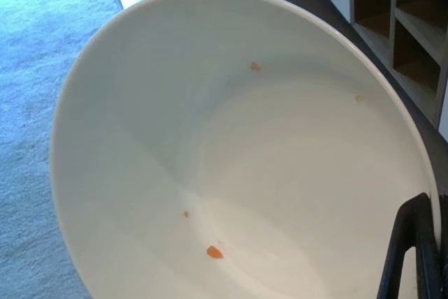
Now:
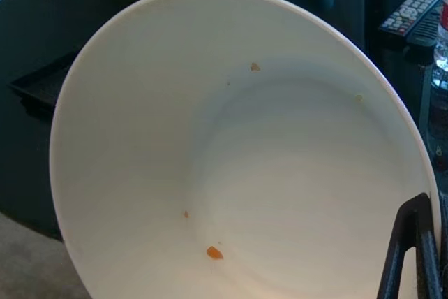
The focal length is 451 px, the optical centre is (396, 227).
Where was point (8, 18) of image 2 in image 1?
out of view
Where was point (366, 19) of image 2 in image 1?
out of view
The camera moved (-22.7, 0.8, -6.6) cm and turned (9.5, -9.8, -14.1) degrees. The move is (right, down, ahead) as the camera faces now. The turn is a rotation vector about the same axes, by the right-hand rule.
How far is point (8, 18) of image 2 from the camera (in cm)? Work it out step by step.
In image 1: out of view, so can't triangulate
Depth by eye ≈ 69.5 cm
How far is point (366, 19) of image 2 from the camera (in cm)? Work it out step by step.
In image 1: out of view, so can't triangulate
Depth by eye ≈ 77.2 cm
